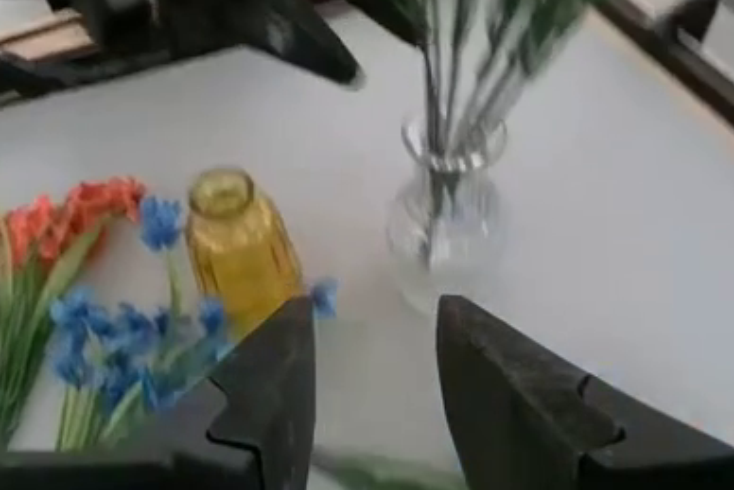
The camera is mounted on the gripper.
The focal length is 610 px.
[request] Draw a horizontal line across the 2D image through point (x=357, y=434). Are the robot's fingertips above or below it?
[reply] above
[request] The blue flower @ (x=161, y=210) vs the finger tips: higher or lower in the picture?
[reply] higher
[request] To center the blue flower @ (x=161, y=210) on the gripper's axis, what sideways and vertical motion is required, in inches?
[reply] left 4.4 / down 3.0
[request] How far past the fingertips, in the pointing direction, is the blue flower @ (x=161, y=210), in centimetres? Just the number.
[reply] 27.5
